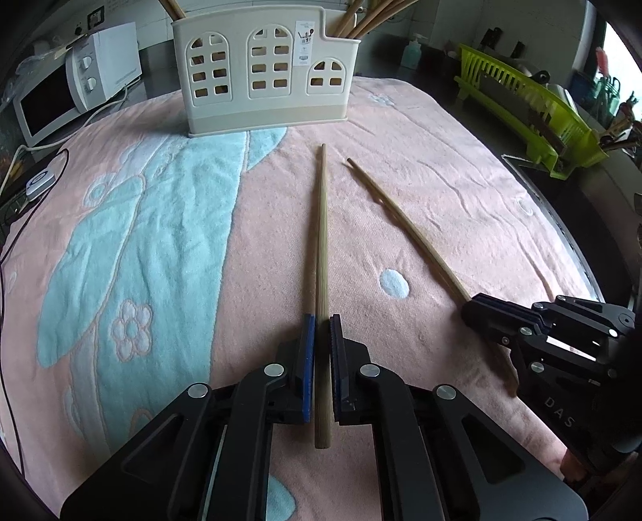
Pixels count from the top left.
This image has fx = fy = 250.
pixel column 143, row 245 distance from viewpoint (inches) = 5.8
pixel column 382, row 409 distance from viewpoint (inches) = 2.4
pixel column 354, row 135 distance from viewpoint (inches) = 9.8
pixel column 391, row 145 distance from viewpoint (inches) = 9.7
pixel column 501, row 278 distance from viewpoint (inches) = 6.5
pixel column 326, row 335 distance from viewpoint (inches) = 4.9
